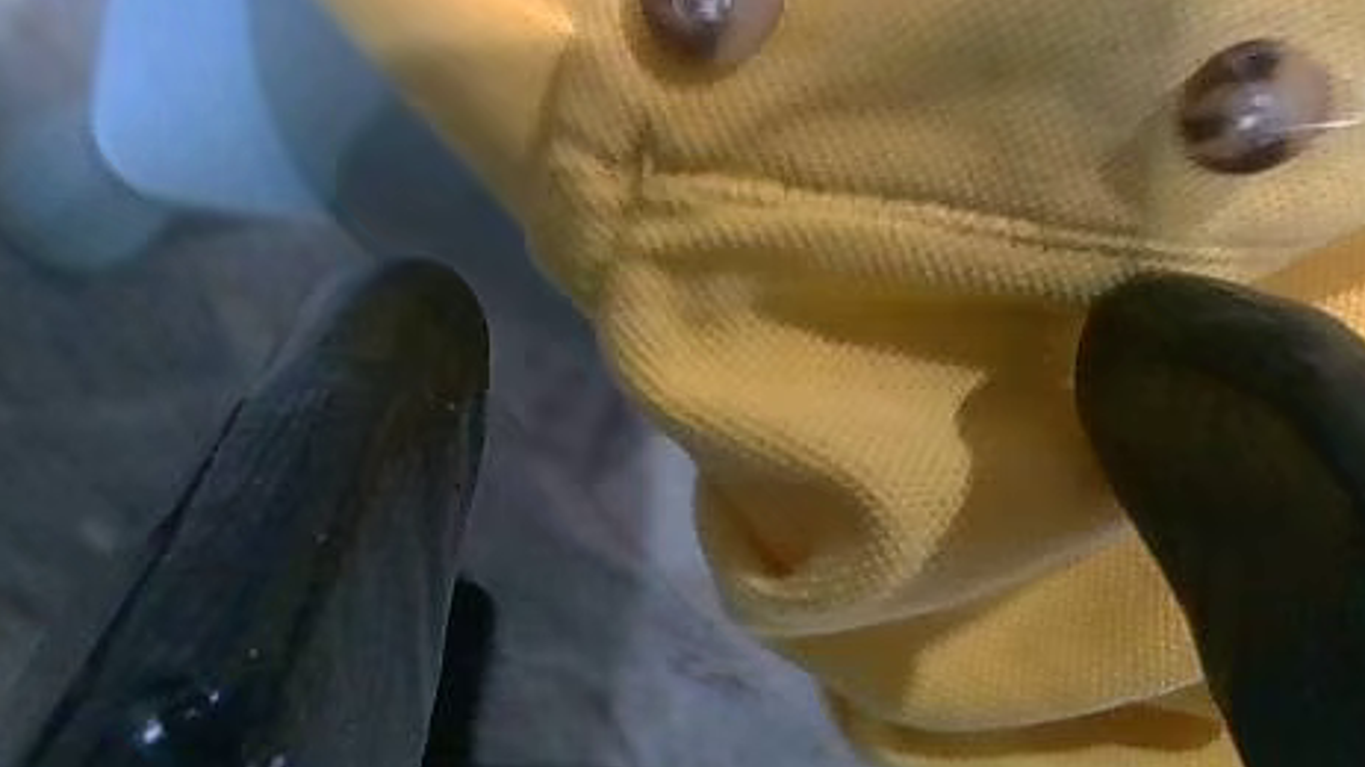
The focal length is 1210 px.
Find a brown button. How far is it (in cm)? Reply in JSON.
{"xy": [1254, 107], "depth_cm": 8.9}
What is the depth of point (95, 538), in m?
0.625
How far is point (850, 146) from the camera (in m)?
0.093
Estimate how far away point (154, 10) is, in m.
0.405
